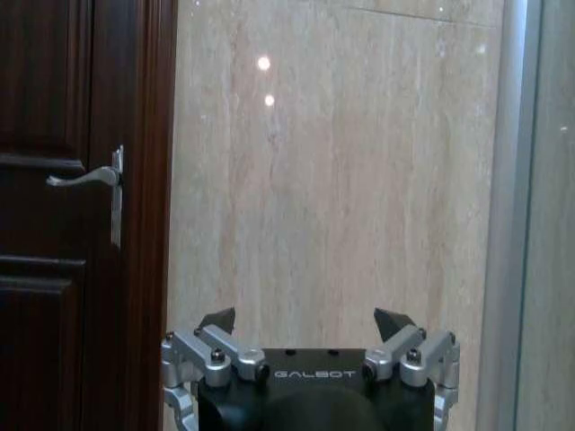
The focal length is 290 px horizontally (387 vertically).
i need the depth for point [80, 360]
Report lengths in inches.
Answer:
21.0
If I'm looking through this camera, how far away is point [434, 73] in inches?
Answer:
18.0
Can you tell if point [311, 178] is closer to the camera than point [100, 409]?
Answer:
Yes
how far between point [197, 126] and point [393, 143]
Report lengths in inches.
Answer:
11.9
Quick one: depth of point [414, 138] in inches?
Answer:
18.0
